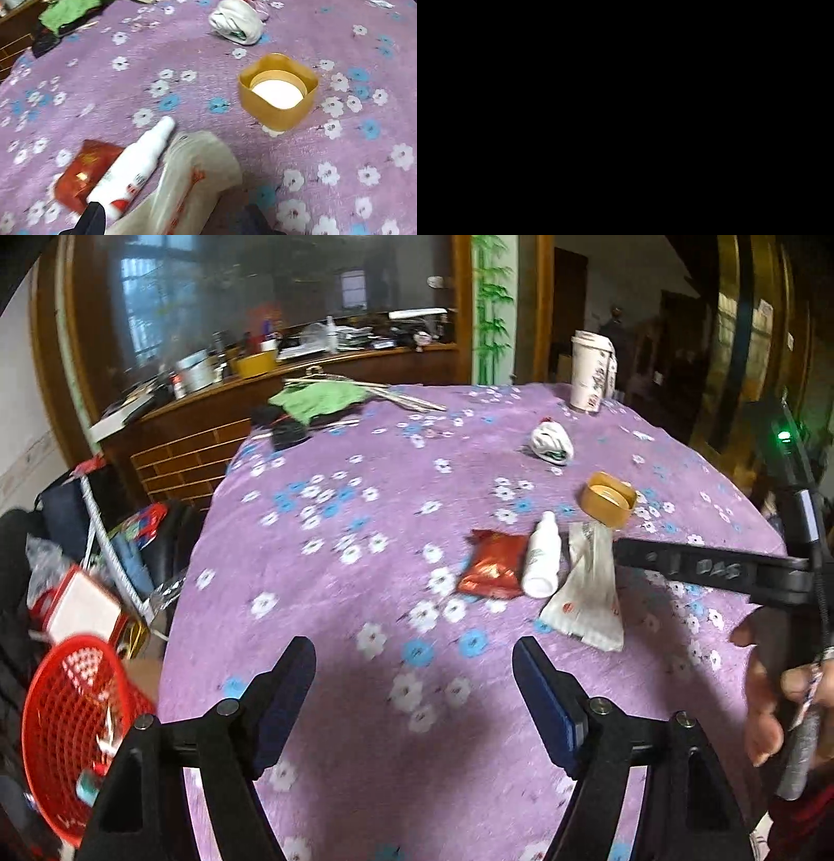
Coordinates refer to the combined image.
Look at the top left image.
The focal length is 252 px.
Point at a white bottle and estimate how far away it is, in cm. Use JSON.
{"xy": [136, 169], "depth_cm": 19.3}
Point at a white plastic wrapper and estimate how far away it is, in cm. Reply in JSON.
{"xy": [177, 206], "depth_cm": 15.9}
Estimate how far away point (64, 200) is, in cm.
20.6
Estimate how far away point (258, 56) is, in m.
0.273
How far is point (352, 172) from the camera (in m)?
0.159
